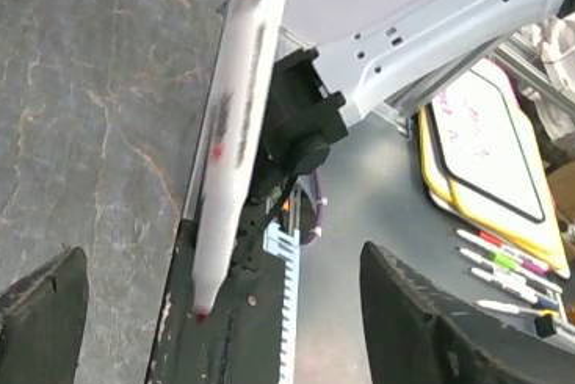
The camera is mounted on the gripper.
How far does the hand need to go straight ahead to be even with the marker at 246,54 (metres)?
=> 0.020 metres
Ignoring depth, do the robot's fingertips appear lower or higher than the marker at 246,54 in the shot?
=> lower
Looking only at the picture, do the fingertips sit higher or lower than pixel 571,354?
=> higher
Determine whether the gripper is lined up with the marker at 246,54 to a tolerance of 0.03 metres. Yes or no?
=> no
